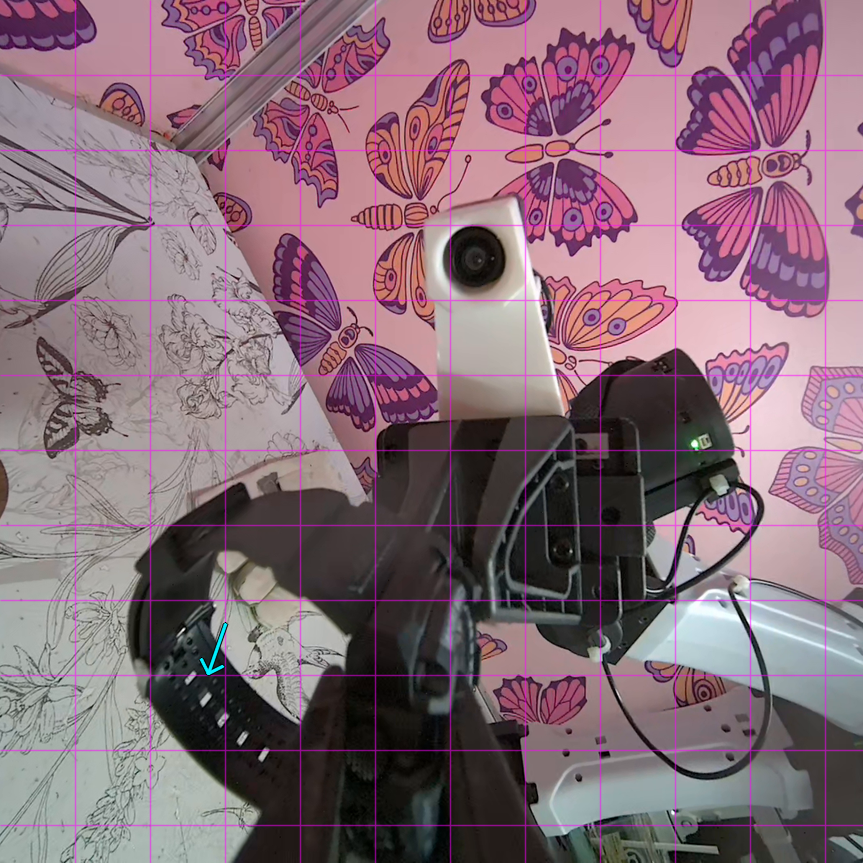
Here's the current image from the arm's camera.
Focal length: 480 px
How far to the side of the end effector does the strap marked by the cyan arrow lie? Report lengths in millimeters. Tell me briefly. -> About 48 millimeters to the left.
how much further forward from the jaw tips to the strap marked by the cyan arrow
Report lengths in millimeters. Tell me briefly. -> I'd say 22 millimeters.
